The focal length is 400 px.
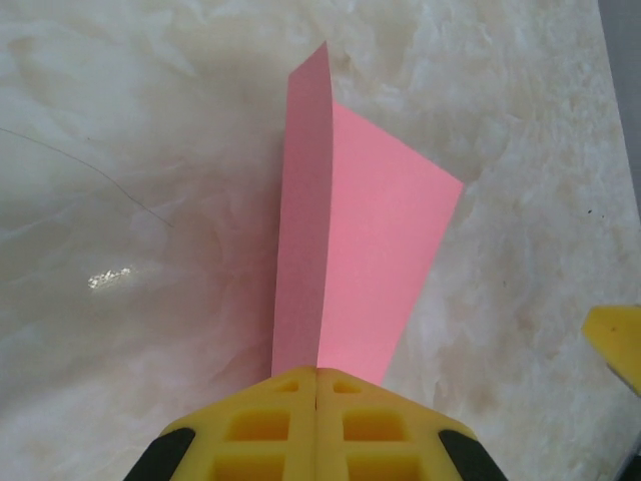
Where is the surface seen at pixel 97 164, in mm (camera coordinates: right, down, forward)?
(-73, -27, 131)

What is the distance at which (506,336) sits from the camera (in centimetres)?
26.3

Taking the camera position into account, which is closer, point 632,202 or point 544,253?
point 544,253

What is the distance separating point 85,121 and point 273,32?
0.091 metres

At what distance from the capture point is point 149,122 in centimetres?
14.2

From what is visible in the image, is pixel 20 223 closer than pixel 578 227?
Yes

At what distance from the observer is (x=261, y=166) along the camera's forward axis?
0.167 meters

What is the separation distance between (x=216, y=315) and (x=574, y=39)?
0.419 m

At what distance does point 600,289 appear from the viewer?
35.7cm

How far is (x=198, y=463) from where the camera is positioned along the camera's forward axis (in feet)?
0.182

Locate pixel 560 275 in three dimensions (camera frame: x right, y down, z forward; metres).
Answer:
(0.198, 0.025, 0.314)

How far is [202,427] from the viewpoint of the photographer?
0.212ft

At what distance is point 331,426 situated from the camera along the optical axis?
0.213 ft

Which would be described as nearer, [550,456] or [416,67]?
[416,67]

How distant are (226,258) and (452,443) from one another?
0.113 metres

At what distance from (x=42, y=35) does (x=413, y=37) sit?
18.9cm

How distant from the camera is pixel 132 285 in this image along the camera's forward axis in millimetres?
135
